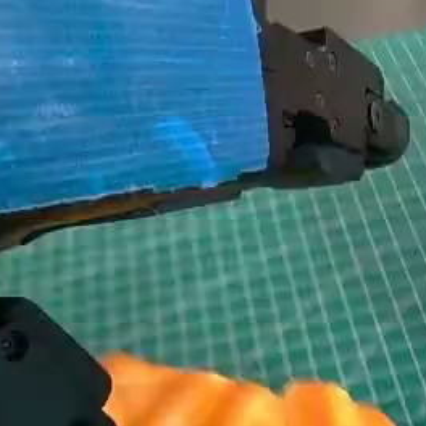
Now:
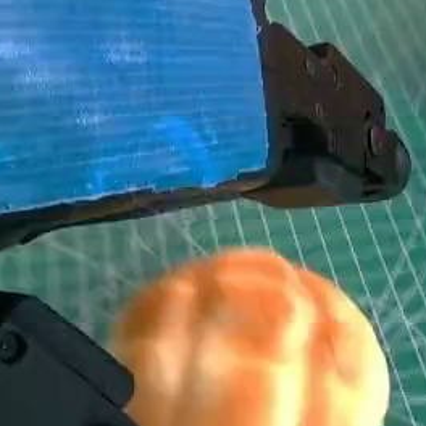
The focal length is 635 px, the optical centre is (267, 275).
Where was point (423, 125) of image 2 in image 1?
out of view
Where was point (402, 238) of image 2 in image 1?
out of view
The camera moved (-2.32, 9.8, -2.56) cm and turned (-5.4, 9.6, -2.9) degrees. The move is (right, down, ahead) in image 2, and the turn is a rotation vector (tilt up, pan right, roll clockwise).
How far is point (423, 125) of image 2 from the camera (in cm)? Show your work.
Same point in image 1: out of view, so can't triangulate
Depth ≈ 26.3 cm
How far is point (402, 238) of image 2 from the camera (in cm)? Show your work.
Same point in image 1: out of view, so can't triangulate
Depth ≈ 23.1 cm
